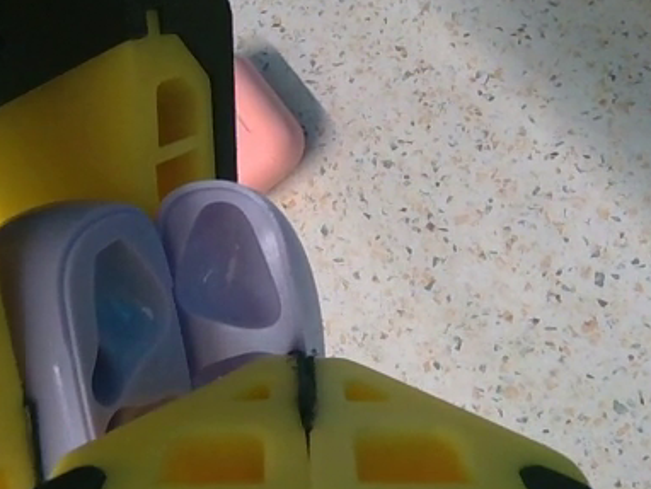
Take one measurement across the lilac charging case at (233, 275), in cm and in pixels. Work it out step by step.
Real size: about 2.0 cm
Opposite edges: (174, 289), (307, 259)
Size in the image = sqrt((307 - 174)^2 + (289 - 259)^2) = 136 px
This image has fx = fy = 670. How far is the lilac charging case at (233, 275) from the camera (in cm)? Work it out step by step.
Depth = focal length * real size / size in the image = 670 * 2.0 / 136 = 9.9 cm
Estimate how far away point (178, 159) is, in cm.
10.6
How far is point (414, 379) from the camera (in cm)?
23.4
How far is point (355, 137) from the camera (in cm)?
26.3
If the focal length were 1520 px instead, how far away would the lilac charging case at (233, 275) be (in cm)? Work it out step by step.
Depth = focal length * real size / size in the image = 1520 * 2.0 / 136 = 22.4 cm
